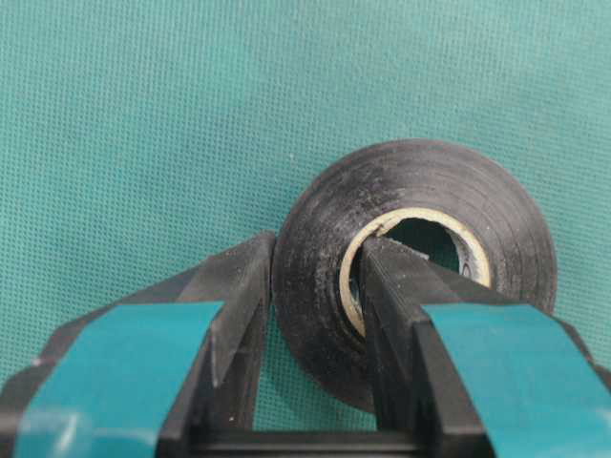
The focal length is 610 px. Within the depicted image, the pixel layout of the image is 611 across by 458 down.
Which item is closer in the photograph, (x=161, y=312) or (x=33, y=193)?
(x=161, y=312)

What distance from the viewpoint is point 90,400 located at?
7.1cm

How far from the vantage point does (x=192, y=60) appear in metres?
0.165

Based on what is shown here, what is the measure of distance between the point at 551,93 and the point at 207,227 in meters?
0.101

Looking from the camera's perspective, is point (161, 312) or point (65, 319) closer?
point (161, 312)

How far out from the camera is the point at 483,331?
85 millimetres

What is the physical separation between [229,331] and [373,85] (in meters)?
0.092

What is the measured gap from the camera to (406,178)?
0.138m

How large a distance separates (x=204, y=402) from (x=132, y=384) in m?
0.012

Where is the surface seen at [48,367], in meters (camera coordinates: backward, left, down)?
(-0.077, 0.031, 0.018)

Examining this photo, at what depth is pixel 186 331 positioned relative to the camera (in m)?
0.088

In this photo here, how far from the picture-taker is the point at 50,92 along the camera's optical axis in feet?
0.543

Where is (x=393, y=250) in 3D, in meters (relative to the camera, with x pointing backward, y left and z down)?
(-0.132, -0.021, 0.006)

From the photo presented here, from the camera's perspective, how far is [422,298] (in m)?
0.102

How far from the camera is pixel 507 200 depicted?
0.138m

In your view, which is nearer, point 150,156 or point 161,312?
point 161,312

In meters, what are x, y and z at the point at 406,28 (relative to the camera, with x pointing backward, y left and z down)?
(-0.165, -0.030, -0.053)

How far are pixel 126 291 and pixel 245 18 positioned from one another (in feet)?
0.269

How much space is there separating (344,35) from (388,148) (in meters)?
0.043

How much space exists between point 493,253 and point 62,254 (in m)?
0.114

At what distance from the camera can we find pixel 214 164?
0.167 metres
